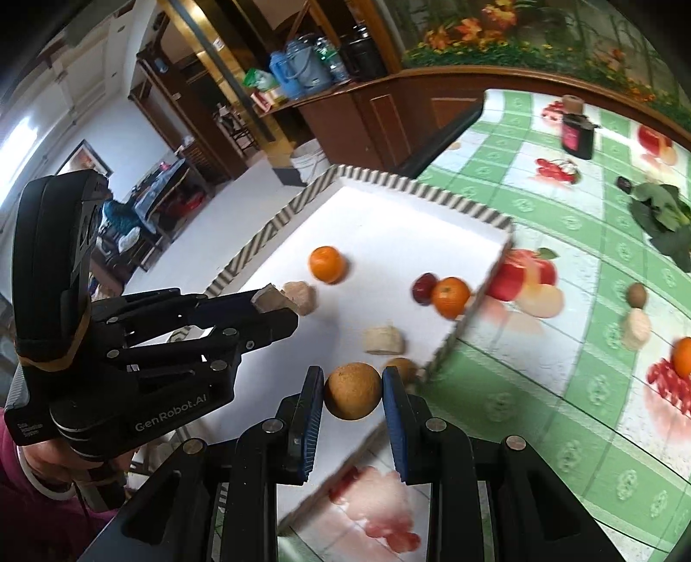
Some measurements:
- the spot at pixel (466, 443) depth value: 7 cm.
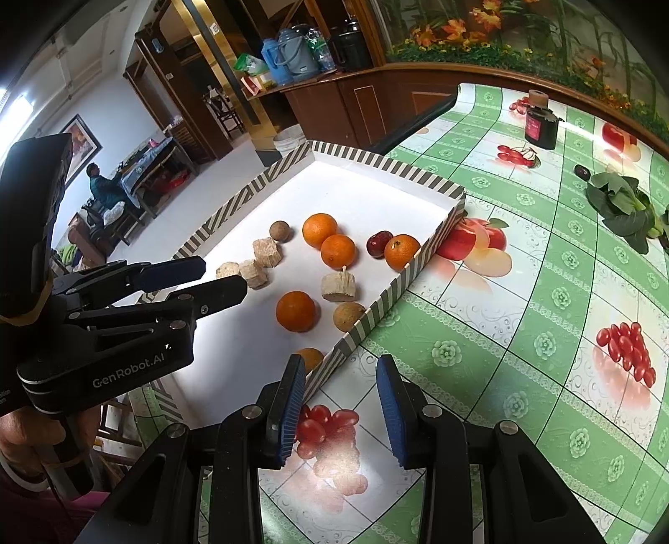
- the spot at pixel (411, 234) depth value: 23 cm.
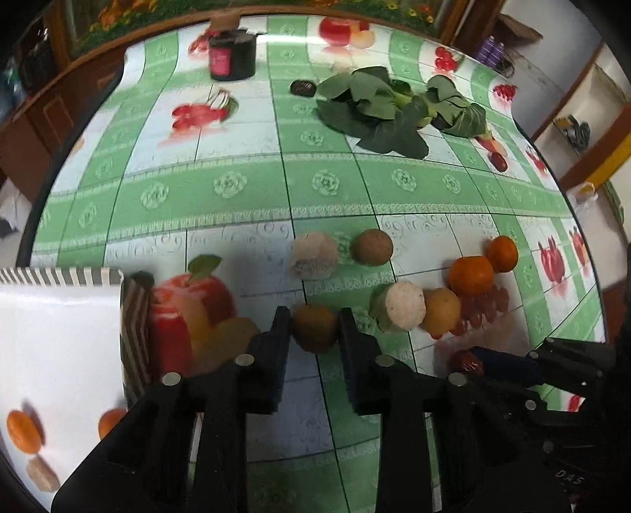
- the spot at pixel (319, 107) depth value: 19 cm.
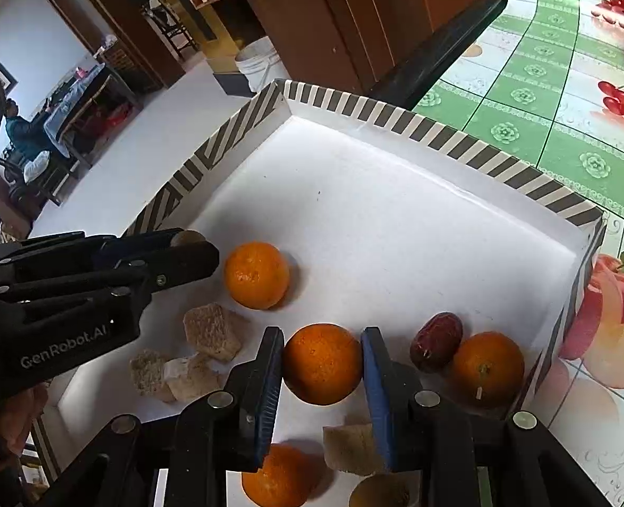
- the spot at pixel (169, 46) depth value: 317 cm.
